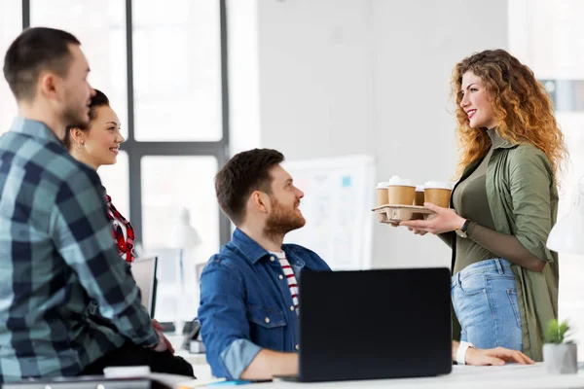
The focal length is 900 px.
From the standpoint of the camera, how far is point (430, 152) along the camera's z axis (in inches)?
241

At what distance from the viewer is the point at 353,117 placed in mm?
6219

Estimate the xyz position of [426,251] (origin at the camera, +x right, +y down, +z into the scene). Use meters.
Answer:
(0.92, 0.39, 6.11)

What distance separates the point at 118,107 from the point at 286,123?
1.28m

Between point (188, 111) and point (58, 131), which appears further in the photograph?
point (188, 111)

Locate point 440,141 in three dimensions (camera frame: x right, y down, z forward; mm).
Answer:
(1012, -362, 6121)

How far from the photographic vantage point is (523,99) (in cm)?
307

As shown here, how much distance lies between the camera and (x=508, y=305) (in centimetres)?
286

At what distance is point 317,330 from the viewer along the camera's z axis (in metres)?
1.98

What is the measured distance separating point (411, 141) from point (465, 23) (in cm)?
87

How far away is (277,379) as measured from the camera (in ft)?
6.89

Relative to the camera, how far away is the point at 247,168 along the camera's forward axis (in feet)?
8.39

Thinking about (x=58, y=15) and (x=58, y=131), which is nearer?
(x=58, y=131)

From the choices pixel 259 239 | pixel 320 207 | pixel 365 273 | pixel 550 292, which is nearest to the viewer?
pixel 365 273

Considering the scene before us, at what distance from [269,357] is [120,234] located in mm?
1035

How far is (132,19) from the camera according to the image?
6.64 metres

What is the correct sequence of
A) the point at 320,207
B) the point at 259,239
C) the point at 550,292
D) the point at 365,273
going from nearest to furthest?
the point at 365,273 → the point at 259,239 → the point at 550,292 → the point at 320,207

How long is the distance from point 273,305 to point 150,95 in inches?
174

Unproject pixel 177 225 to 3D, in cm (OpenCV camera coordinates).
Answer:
(-73, 20, 574)

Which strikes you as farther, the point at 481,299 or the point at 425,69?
the point at 425,69

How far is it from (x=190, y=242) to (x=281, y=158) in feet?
10.5

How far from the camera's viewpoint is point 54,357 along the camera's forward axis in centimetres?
194

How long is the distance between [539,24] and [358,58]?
4.03 feet
